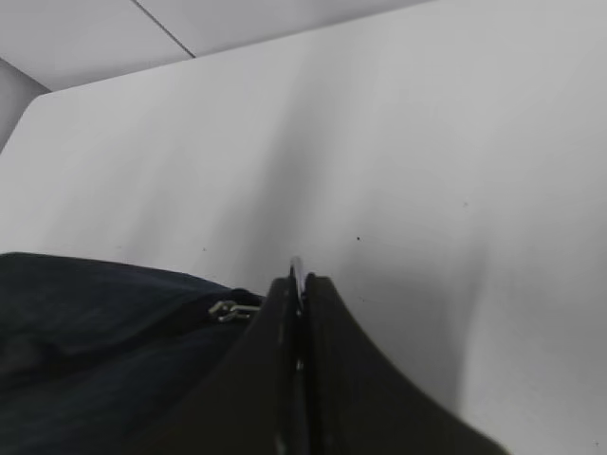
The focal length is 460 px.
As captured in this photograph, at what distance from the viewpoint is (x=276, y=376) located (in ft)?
0.246

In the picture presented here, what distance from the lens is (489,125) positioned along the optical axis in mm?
258

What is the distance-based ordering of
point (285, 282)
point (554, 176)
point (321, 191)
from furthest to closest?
point (321, 191) > point (554, 176) > point (285, 282)

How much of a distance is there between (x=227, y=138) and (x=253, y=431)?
1.159ft

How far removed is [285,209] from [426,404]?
25.6cm

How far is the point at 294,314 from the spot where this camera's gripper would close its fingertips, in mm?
24

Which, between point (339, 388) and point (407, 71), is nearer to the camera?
point (339, 388)

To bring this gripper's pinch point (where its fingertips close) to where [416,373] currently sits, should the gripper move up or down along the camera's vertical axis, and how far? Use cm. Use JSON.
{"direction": "down", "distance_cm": 5.2}

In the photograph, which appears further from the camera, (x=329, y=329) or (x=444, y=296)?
(x=444, y=296)

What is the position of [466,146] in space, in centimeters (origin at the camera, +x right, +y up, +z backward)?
(8.9, 3.6, -26.0)

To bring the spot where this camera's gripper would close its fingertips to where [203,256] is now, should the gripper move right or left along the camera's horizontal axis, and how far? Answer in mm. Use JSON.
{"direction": "left", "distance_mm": 75}

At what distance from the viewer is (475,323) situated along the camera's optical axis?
0.216 metres

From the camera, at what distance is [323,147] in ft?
1.069

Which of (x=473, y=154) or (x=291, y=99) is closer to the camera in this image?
(x=473, y=154)

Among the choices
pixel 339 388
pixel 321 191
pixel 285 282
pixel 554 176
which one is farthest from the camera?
pixel 321 191

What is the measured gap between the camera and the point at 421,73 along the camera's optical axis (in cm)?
30.4

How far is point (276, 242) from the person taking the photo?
312mm

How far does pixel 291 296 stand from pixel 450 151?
190 millimetres

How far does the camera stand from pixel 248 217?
33.8 cm

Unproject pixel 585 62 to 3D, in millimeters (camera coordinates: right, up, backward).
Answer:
(145, 77, -242)

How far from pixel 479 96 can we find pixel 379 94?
69 mm

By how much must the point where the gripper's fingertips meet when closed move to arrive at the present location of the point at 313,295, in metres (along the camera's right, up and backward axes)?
(0.003, 0.006, 0.017)

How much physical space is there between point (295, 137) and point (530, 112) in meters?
0.161

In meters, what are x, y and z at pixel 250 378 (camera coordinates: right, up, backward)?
(-0.009, -0.027, -0.074)

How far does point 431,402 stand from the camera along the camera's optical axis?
0.068 meters

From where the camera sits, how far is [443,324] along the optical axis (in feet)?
0.737

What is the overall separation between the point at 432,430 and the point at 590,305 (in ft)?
0.549
